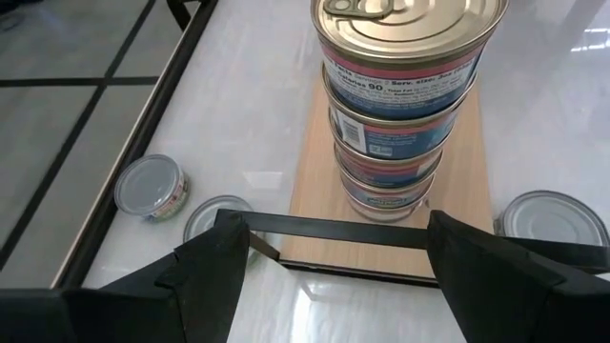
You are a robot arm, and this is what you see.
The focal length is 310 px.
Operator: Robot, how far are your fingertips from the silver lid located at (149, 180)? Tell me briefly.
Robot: About 368 millimetres.
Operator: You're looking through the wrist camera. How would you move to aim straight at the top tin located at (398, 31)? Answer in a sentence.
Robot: The offset is 29 millimetres to the right and 68 millimetres up.
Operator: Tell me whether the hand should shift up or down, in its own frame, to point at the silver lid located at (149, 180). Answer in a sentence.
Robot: For pointing at the silver lid located at (149, 180), the required vertical shift in the end effector's frame is down.
